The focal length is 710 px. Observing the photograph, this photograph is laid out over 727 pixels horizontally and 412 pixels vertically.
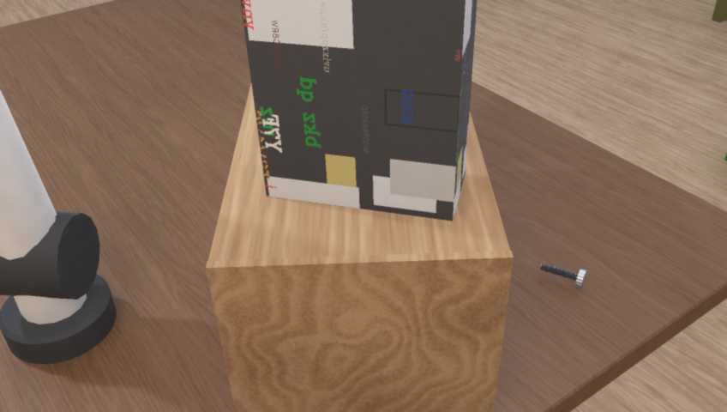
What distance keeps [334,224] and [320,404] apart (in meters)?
0.157

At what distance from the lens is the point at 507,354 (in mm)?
668

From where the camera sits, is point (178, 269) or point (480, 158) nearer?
point (480, 158)

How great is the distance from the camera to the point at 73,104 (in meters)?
1.102

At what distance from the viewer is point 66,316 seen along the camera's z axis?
67.3cm

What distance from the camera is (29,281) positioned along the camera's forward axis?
0.622 m

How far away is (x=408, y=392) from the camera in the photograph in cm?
57.1

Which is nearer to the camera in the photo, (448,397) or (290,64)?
(290,64)

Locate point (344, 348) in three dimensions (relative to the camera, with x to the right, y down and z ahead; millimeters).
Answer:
(-15, 108, 540)

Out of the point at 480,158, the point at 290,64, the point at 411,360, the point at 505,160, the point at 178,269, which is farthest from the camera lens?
the point at 505,160

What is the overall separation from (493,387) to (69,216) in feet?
1.301

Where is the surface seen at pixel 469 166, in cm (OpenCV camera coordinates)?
(8.7, -3.3, 58.5)

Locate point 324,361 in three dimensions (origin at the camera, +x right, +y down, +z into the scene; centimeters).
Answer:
(-3.0, 12.0, 54.8)

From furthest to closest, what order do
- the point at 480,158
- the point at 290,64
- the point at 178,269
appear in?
1. the point at 178,269
2. the point at 480,158
3. the point at 290,64

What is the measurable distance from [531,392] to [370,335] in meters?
0.187

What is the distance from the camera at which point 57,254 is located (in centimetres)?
61.4

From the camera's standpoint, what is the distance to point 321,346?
1.764ft

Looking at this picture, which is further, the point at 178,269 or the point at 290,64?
the point at 178,269

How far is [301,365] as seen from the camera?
21.64 inches

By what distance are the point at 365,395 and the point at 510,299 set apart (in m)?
0.221

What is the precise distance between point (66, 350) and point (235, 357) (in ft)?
0.717

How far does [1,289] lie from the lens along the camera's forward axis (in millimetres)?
636

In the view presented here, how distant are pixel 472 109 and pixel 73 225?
613 millimetres
